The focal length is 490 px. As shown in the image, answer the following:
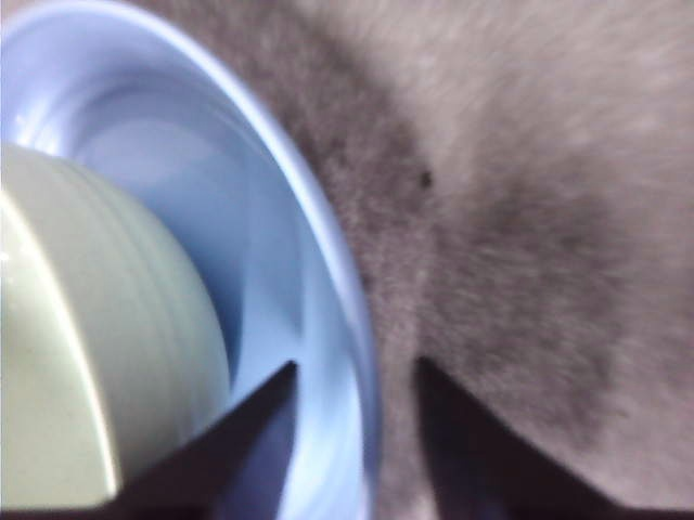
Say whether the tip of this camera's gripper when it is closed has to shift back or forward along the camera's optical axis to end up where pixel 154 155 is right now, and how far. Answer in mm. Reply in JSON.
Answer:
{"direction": "forward", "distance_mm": 30}

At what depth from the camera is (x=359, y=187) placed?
123 millimetres

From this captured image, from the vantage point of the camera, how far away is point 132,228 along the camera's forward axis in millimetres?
111

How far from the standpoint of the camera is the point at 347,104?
0.396ft

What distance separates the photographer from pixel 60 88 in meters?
0.16

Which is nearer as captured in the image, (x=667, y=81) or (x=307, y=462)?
(x=667, y=81)

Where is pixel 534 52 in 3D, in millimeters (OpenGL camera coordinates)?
(36, 41, -98)

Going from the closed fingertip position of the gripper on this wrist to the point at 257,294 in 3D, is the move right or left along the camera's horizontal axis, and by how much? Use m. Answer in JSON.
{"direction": "left", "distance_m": 0.030}

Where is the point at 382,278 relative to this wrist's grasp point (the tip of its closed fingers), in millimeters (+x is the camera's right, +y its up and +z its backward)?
(6, 24, -1)

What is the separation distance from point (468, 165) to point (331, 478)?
0.303 feet

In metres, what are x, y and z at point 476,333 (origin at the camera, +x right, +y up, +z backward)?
(0.028, -0.017, -0.114)

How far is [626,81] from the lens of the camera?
91 millimetres

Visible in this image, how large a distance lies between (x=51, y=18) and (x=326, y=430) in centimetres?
13.5

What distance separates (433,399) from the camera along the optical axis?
0.326 feet

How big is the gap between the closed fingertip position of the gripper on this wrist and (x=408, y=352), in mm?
14

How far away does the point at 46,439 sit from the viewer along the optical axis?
119 mm

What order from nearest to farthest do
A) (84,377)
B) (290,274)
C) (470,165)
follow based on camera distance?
(84,377) → (470,165) → (290,274)

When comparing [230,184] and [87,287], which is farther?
[230,184]

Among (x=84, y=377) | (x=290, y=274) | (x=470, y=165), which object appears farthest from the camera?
(x=290, y=274)

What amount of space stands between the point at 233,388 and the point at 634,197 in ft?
0.39

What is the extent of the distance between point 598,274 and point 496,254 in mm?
21

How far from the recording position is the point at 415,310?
0.396 feet

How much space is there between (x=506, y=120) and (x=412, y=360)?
0.200ft

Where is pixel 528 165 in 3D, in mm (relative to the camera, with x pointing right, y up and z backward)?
(36, 19, -102)

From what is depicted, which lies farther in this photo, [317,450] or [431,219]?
[317,450]

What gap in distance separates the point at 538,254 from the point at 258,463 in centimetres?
6.9

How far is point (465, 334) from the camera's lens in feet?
0.38
